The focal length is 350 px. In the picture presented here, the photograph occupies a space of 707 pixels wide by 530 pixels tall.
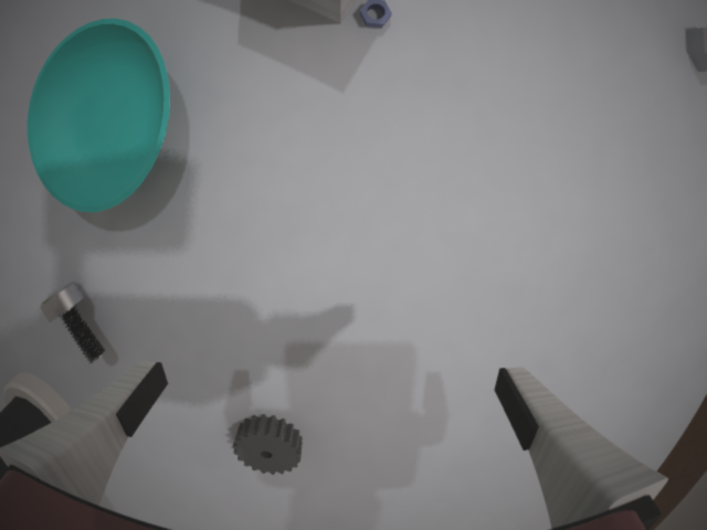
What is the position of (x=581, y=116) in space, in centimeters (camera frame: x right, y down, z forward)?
(12.7, -8.3, 15.6)

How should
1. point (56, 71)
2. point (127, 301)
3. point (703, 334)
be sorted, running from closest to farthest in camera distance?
1. point (56, 71)
2. point (127, 301)
3. point (703, 334)

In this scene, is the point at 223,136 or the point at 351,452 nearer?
the point at 223,136

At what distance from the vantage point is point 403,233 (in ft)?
0.580

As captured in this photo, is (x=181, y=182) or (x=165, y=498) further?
(x=165, y=498)

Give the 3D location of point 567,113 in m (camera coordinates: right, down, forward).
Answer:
(0.117, -0.083, 0.156)

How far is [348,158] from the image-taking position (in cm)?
16.3

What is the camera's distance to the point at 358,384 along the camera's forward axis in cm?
20.8

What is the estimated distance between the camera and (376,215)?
0.173 metres

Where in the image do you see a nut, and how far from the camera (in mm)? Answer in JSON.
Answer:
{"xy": [378, 6], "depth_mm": 134}

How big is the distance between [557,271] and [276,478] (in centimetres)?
25.4

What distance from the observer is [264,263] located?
0.590 ft

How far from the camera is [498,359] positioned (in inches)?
8.14

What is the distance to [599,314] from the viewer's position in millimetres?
200

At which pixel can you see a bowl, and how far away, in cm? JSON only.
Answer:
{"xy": [98, 115], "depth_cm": 14.4}

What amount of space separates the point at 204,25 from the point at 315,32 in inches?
2.23

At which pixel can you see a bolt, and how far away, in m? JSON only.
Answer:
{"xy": [73, 320], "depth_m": 0.168}

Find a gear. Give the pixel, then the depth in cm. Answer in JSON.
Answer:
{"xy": [267, 444], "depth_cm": 20.4}

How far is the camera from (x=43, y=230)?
0.167 m

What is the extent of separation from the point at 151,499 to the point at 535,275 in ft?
1.297

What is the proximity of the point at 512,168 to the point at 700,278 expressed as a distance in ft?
0.737
